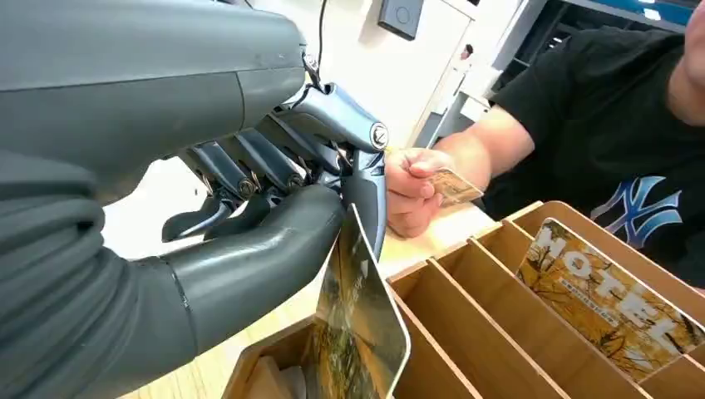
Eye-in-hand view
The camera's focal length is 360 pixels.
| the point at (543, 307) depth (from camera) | 15 cm |
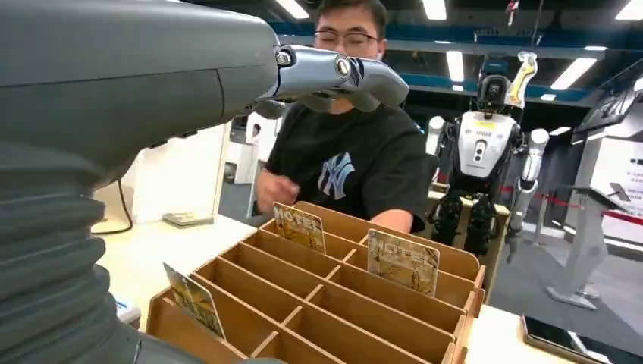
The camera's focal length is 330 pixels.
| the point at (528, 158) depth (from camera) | 162 cm |
